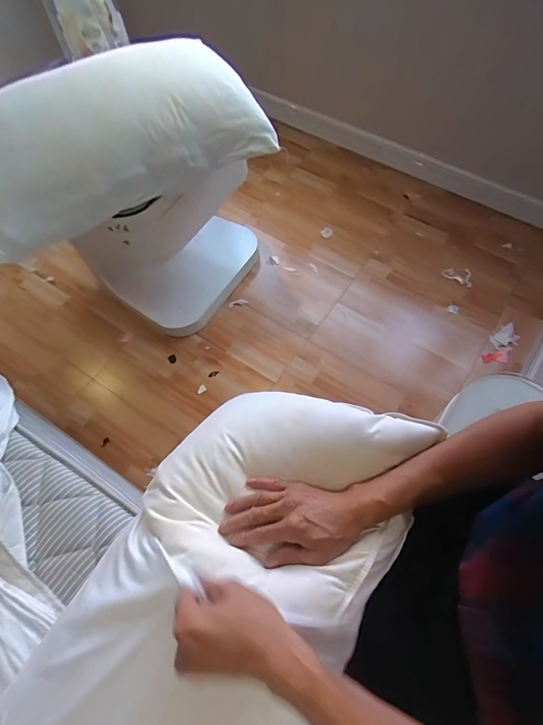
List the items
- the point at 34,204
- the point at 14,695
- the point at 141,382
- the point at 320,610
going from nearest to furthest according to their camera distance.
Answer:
1. the point at 320,610
2. the point at 14,695
3. the point at 34,204
4. the point at 141,382

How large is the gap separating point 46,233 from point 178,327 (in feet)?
1.851

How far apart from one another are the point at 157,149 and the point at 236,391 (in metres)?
0.741

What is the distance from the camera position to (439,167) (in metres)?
1.909

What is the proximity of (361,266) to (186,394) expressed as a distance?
38.60 inches

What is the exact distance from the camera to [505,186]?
5.886 feet

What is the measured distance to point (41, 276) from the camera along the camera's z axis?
177.1 centimetres

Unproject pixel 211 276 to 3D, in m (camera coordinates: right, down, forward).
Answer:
(-0.258, -0.364, 1.671)

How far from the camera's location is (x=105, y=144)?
886 millimetres

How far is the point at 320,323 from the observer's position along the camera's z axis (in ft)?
4.871

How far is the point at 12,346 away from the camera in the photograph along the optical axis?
1557 millimetres

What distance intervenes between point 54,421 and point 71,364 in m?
0.238

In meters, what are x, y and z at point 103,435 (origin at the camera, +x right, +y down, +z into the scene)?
(-0.611, 0.287, 1.301)

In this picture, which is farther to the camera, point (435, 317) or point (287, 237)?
point (287, 237)

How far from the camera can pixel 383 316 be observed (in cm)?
147.7

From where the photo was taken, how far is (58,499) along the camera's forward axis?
68.3 centimetres

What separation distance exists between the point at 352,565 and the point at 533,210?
79.25 inches

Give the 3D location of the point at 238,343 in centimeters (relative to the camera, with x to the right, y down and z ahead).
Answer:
(-12.3, -5.5, 145.1)

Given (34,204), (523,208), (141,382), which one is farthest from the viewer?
(523,208)

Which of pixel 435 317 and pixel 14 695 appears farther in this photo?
pixel 435 317

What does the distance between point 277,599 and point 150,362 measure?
4.119 feet

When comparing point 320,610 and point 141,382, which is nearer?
point 320,610

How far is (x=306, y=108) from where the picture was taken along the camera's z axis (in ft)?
7.100
